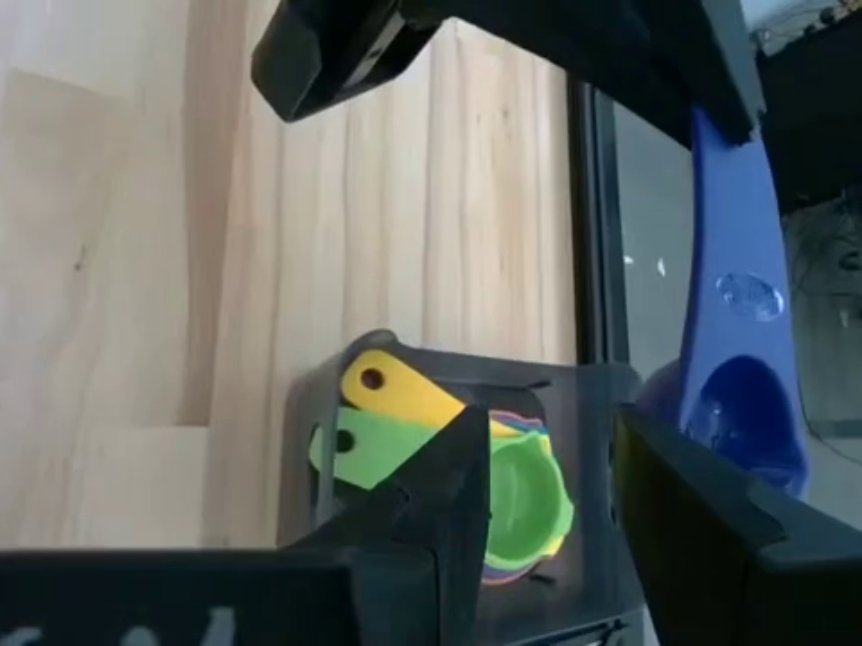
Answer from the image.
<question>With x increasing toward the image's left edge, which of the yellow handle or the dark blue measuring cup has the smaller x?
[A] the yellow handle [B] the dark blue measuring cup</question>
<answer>B</answer>
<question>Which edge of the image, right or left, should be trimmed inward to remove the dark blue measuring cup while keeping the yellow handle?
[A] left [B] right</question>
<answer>B</answer>
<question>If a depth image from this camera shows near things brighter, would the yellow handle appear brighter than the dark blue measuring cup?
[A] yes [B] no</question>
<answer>B</answer>
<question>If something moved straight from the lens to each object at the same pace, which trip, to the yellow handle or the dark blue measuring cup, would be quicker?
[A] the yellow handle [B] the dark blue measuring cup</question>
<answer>B</answer>
